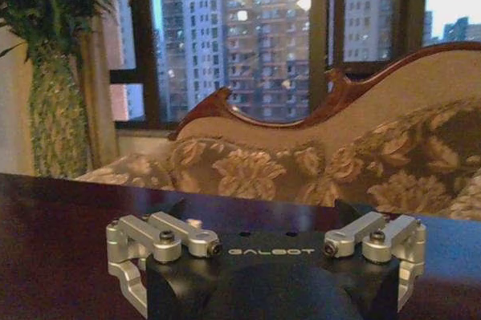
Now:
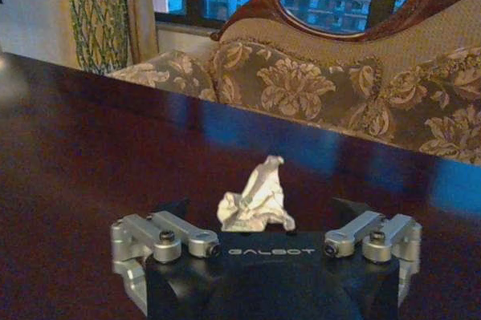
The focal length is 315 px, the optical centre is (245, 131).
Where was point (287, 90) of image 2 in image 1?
[242, 178]
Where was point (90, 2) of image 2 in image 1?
[50, 118]
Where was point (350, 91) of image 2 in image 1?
[299, 172]
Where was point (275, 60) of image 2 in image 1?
[228, 152]
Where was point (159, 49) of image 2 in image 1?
[119, 154]
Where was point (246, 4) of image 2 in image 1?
[197, 106]
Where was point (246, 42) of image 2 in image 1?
[200, 138]
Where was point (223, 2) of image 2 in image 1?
[183, 106]
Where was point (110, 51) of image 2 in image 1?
[69, 161]
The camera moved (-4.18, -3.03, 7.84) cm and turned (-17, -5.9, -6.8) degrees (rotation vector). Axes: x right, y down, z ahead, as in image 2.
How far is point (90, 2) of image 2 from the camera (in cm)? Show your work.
Match in image 1: (50, 118)
Lens distortion: small
With the camera's turn undone = (50, 118) rotated by (17, 5.9, 6.8) degrees = (90, 2)
Parallax in x = 90 - 90 = 0 px, too small to triangulate
Depth ~ 163.6 cm
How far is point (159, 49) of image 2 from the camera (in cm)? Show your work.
Match in image 1: (119, 154)
Lens distortion: small
With the camera's turn undone = (119, 154) rotated by (17, 5.9, 6.8) degrees = (156, 47)
Parallax in x = 156 - 159 = -3 px, too small to triangulate
Depth ~ 263.4 cm
